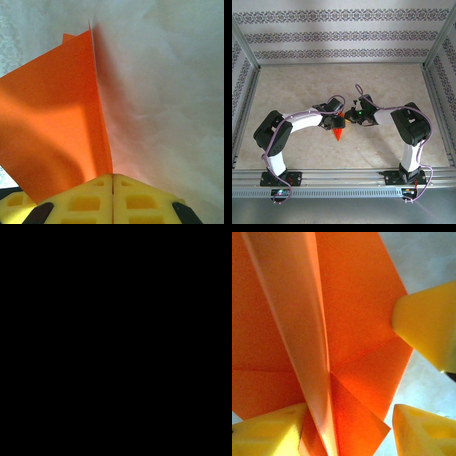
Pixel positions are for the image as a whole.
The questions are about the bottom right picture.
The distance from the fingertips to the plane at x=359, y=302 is 6 centimeters.
